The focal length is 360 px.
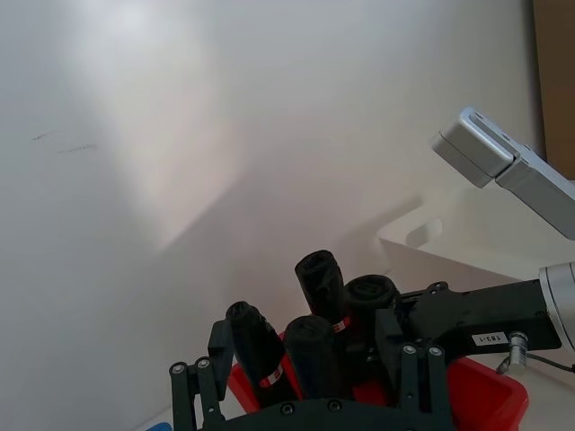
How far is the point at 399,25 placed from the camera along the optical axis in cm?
57.8

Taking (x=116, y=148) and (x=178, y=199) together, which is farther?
(x=178, y=199)

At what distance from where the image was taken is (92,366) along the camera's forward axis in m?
0.426

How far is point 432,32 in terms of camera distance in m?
0.609

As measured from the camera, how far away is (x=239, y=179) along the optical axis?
1.608ft

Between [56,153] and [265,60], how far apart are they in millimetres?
286

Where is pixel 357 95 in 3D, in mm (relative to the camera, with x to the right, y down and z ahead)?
(108, -182, 560)

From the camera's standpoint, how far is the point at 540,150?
2.534 ft

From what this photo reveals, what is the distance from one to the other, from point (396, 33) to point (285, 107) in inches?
9.50

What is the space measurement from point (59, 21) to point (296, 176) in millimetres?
337

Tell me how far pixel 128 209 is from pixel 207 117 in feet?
0.505

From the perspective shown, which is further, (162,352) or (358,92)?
(358,92)

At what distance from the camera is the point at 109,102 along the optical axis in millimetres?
410

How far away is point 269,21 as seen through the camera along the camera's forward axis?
484mm

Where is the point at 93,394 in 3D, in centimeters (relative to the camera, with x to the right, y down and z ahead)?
(-23.9, 22.6, 43.0)

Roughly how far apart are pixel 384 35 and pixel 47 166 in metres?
0.514

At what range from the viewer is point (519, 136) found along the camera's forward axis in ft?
2.424

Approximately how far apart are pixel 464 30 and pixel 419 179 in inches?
11.20

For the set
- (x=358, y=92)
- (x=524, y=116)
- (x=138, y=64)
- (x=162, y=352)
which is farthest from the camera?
(x=524, y=116)

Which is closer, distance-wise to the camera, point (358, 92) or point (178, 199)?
point (178, 199)

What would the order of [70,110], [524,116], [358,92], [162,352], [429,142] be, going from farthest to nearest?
[524,116] → [429,142] → [358,92] → [162,352] → [70,110]

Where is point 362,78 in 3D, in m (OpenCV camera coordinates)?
(0.116, -0.209, 0.560)

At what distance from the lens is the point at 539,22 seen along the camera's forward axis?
2.209ft
